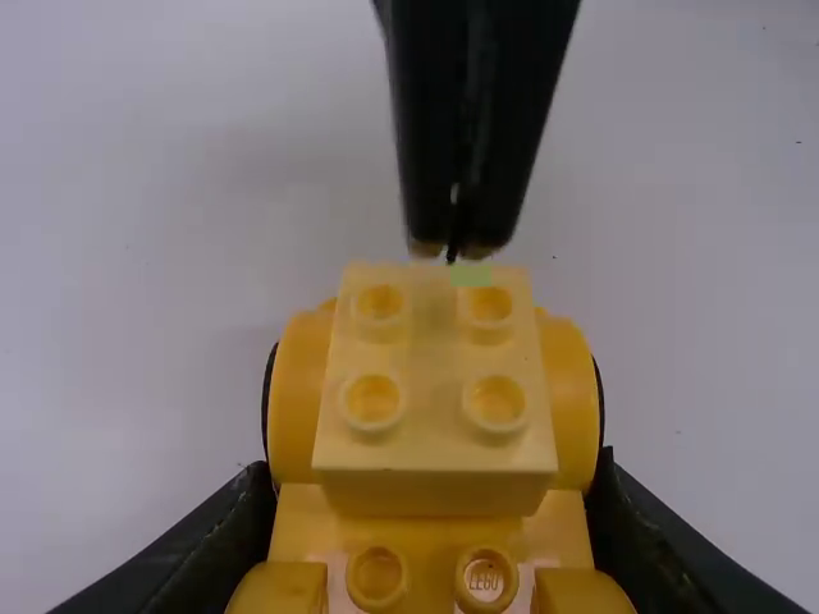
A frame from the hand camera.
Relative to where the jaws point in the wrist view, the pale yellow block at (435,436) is 2.9cm up.
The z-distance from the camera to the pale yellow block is 6.6cm.
